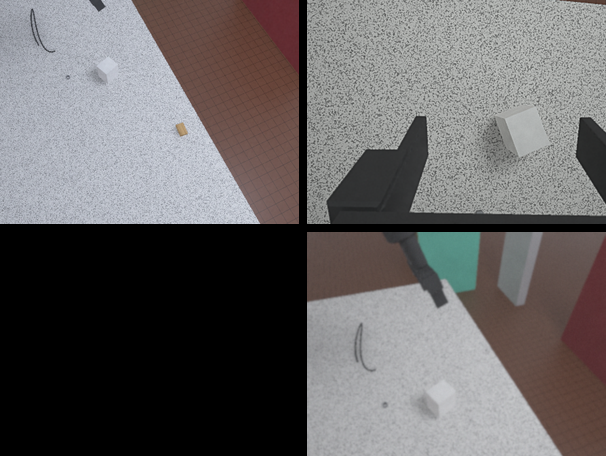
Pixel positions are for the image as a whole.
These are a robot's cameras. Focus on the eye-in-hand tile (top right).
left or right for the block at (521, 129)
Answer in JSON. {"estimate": "right"}
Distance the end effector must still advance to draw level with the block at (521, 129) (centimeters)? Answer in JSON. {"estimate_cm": 18.3}
